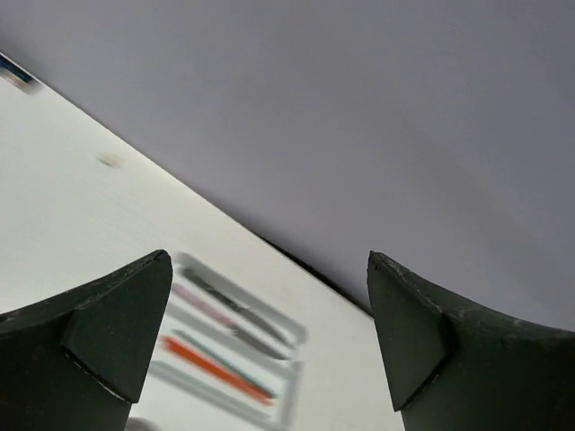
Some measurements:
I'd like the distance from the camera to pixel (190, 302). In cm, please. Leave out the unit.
53.0
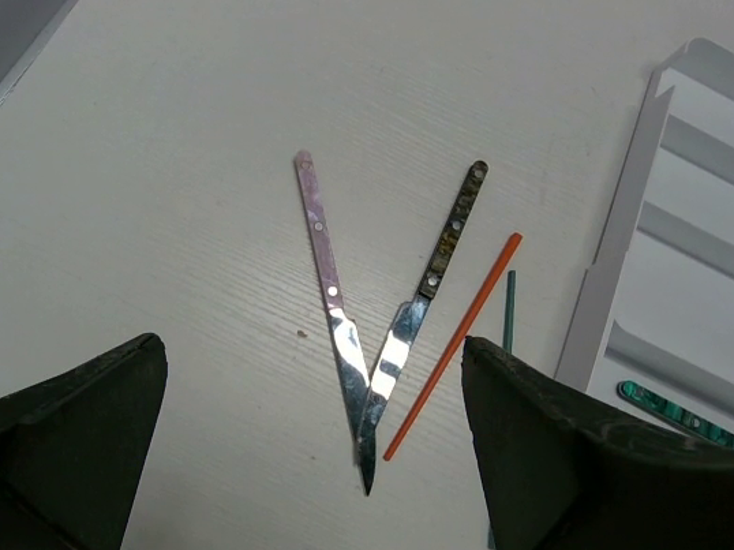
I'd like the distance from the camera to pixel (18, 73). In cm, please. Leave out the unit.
36.0
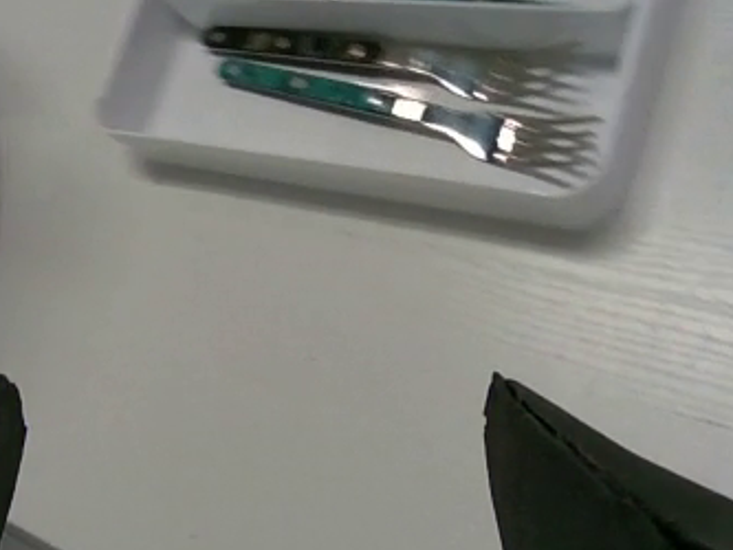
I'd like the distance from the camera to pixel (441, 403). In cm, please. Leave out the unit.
37.2
